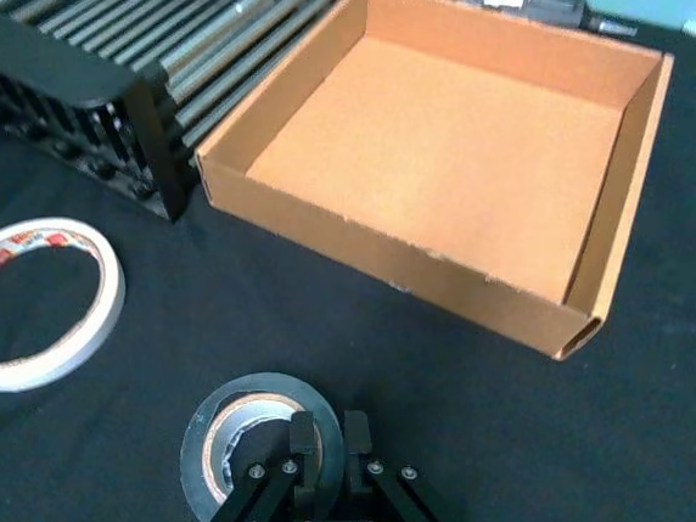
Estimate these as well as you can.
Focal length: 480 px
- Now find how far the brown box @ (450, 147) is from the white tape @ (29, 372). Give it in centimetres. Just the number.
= 25.9
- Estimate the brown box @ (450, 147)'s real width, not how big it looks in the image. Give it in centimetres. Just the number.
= 20.2
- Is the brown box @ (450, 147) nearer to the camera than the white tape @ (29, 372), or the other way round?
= white tape
